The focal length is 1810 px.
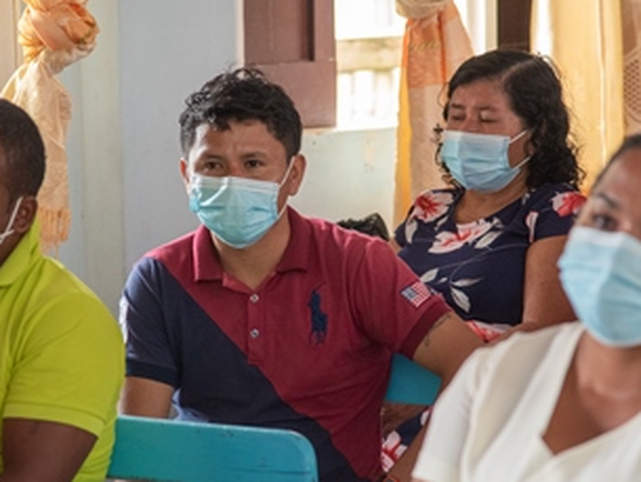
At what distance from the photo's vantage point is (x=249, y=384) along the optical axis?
340 centimetres

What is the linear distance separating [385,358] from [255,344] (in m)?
0.27

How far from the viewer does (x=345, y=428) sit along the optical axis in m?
3.41

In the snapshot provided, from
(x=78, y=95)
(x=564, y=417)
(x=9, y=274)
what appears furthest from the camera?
(x=78, y=95)

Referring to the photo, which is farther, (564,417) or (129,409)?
(129,409)

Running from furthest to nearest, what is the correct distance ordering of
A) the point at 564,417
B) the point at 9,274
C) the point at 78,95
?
the point at 78,95 → the point at 9,274 → the point at 564,417

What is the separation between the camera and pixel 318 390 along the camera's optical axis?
3394 mm

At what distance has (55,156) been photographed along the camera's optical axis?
469cm

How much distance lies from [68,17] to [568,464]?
9.33ft

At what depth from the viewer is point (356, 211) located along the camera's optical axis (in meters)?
6.35

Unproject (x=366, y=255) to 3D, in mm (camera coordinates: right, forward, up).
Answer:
(88, 3429, -28)

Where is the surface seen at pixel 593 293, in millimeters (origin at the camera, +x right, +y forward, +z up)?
(334, 2213, -64)

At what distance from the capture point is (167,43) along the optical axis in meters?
5.49

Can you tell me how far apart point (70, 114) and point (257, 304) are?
157 cm

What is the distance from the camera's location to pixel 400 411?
3.71 m

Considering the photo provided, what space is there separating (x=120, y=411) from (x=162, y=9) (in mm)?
2331

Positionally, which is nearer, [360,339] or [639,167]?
[639,167]

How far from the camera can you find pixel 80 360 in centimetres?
280

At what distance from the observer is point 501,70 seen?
4.07 m

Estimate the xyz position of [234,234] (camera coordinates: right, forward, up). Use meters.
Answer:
(-0.16, 3.44, 0.01)

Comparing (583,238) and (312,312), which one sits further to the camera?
(312,312)

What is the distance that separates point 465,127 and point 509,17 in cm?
303

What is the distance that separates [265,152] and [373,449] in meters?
0.61
